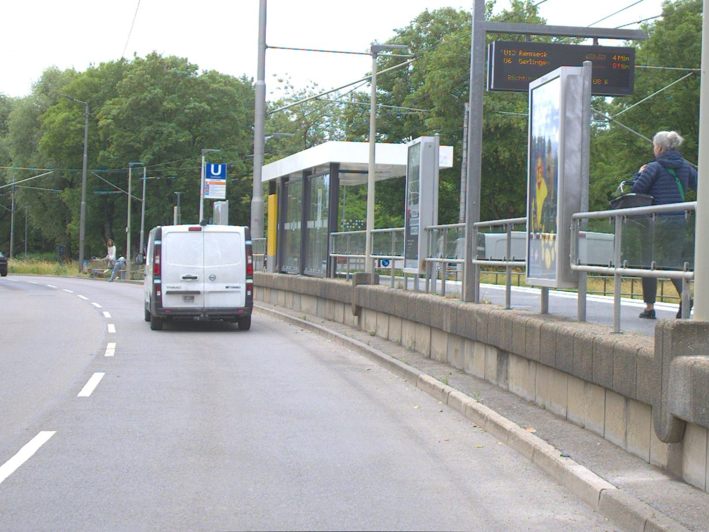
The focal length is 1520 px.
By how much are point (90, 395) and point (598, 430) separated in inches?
245

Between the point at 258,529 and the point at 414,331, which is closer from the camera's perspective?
the point at 258,529

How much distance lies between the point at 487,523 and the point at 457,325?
8.93 m

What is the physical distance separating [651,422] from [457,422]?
13.0ft

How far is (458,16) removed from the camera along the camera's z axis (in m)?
77.0

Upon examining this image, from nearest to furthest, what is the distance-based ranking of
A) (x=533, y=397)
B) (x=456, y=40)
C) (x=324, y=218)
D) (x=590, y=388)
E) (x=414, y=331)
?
(x=590, y=388) < (x=533, y=397) < (x=414, y=331) < (x=324, y=218) < (x=456, y=40)

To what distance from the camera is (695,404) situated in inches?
339

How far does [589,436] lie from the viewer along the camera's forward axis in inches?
451

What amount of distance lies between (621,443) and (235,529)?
349 cm

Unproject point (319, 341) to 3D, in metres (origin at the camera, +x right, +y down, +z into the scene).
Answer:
(-0.58, 1.26, 25.50)

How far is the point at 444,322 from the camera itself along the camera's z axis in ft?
60.9

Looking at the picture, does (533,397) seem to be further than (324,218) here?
No

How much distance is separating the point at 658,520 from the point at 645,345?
2871 mm

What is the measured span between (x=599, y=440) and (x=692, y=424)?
255 cm

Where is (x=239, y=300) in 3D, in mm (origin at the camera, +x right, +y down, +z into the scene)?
(-2052, 613, 26958)

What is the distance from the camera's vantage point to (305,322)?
101 ft

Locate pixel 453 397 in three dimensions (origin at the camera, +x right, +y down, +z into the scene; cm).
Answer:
(100, 130, 1524)

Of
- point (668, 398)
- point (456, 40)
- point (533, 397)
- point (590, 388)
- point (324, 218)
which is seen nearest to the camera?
point (668, 398)

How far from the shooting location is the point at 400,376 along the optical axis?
61.8ft

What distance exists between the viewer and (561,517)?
891cm

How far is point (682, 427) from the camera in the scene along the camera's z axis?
8.83 metres

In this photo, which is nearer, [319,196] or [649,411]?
[649,411]

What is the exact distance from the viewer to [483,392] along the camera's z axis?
49.5 ft
